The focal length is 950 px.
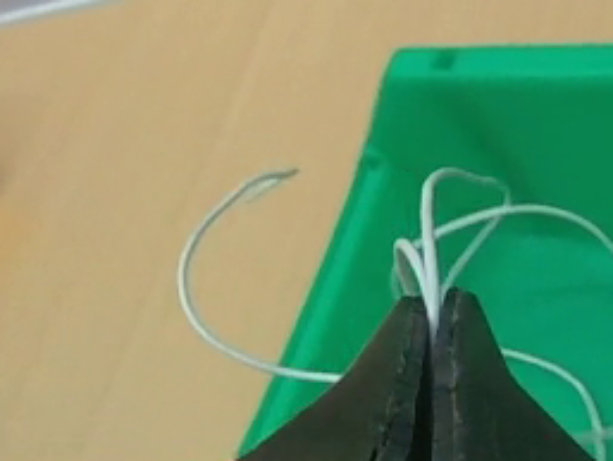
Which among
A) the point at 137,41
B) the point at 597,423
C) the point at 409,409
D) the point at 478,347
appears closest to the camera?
the point at 409,409

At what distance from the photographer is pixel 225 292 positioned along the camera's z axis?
1.137 feet

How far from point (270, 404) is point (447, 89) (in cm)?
9.2

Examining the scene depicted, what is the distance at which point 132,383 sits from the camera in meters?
0.349

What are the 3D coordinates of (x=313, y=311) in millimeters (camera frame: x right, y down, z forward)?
(3, 21, 254)

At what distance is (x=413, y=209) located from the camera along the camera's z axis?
0.270m

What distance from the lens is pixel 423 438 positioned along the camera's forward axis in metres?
0.094

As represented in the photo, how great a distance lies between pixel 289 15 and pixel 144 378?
0.170 meters

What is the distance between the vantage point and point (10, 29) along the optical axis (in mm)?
566

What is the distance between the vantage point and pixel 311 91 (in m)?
0.380

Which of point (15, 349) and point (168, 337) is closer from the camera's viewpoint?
point (168, 337)

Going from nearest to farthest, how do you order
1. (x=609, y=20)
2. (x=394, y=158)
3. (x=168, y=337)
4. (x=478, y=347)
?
(x=478, y=347) → (x=394, y=158) → (x=609, y=20) → (x=168, y=337)

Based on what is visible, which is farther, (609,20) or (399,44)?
(399,44)

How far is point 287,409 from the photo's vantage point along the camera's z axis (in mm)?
243

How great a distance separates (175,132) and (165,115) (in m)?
0.015

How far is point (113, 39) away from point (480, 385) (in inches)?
16.69

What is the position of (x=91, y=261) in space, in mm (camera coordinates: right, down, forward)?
(-85, 12, 401)

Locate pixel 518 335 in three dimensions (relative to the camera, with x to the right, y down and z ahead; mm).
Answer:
(60, 30, 262)

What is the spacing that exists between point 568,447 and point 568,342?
173 mm

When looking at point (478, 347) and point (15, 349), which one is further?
point (15, 349)

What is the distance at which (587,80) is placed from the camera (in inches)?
7.77

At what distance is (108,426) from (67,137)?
0.170 metres

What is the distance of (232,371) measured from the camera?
324 mm
